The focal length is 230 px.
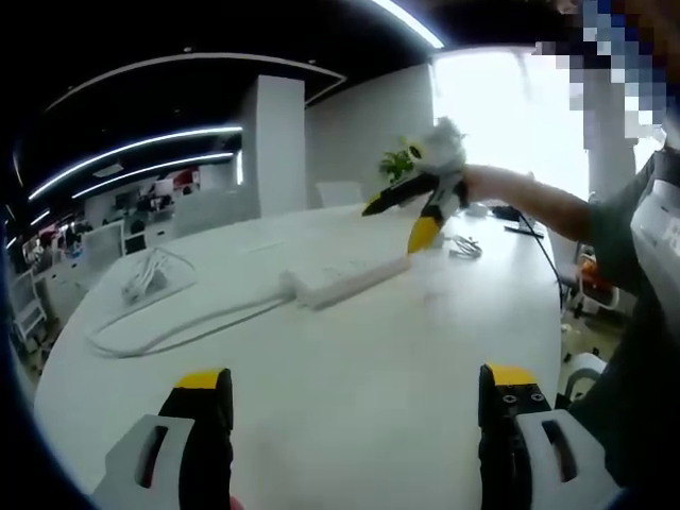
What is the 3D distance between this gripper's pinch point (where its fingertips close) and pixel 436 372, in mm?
74

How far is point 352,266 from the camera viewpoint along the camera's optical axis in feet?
0.928

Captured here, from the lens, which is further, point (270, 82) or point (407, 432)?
point (270, 82)

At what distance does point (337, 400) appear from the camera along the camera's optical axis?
0.123 m

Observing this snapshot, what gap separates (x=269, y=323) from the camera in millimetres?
198

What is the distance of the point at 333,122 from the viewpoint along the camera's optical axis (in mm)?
2422

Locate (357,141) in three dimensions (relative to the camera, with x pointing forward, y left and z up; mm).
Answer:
(2280, -105, 1388)

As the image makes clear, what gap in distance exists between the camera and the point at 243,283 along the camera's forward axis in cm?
27.5

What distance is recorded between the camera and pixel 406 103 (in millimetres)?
1761

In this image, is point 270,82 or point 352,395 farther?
point 270,82

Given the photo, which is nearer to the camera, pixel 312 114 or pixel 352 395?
pixel 352 395

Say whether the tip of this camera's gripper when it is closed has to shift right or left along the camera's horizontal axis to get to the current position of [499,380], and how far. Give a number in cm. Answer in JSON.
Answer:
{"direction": "right", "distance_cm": 6.9}

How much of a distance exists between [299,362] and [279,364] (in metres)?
0.015

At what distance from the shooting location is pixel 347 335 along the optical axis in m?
0.186

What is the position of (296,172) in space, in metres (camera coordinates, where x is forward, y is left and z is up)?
(2.289, 0.565, 1.010)

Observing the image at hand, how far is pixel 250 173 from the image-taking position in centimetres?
213.2

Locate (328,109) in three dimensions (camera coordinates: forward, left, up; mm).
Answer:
(2400, 251, 1993)

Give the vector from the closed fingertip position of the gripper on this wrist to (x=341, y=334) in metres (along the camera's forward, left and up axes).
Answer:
(0.062, 0.003, -0.009)

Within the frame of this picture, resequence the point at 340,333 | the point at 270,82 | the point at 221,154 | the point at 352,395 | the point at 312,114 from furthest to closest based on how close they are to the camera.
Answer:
the point at 221,154
the point at 312,114
the point at 270,82
the point at 340,333
the point at 352,395

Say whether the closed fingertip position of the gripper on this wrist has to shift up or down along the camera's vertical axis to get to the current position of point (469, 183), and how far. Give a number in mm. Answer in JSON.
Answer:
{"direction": "up", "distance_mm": 169}

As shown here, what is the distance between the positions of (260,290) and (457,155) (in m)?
0.318

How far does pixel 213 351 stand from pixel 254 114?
8.200 ft

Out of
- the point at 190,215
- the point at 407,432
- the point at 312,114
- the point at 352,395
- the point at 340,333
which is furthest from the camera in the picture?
the point at 312,114

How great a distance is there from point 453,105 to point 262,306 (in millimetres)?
2206

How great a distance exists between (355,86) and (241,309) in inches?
111.28

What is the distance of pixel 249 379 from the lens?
0.131 m

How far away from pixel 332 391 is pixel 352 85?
116.07 inches
